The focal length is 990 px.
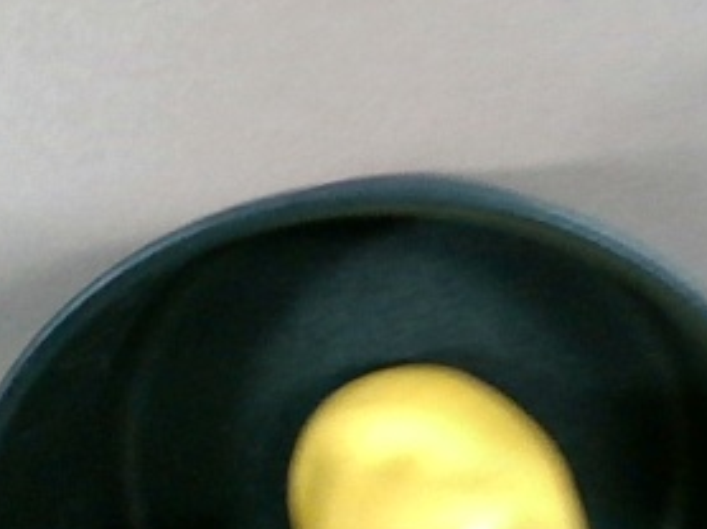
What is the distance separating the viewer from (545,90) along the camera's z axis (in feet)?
0.79

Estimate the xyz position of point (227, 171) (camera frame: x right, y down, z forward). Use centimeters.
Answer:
(-3.1, -2.3, 25.2)

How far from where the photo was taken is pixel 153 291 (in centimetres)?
24.6

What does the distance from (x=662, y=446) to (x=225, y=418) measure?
113 millimetres

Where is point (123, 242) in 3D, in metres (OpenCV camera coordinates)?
(-0.059, -0.005, 0.258)

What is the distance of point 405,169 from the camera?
24.7 cm

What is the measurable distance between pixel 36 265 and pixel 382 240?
0.299 feet

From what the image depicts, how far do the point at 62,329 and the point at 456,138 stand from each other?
4.28 inches

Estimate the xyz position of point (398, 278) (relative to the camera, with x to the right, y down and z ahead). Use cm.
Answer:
(1.2, 0.4, 24.8)

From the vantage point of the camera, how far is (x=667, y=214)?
0.794 feet

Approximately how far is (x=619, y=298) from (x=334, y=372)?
75 mm

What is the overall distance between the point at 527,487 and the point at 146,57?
0.457ft

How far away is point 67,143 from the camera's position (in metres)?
0.26

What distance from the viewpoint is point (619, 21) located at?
0.24 meters

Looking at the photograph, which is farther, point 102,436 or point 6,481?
point 102,436

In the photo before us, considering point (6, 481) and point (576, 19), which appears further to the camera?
point (576, 19)

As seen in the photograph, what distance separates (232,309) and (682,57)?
128mm

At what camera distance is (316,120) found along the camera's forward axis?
247mm

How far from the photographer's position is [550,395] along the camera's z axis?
0.25 m

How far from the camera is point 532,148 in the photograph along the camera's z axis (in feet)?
0.80
